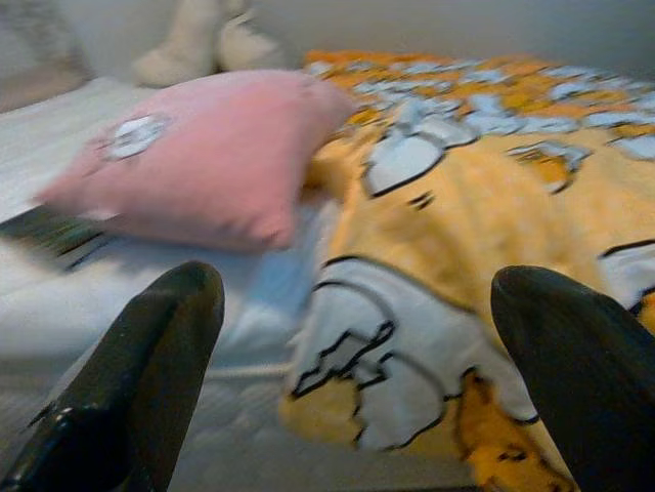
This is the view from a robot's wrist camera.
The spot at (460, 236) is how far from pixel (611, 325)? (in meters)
0.307
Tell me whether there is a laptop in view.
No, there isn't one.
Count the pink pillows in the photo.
There is one pink pillow.
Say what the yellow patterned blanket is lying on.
The yellow patterned blanket is lying on a bed.
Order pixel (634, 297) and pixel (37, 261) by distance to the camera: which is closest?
pixel (634, 297)
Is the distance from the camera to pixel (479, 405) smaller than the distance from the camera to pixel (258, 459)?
yes
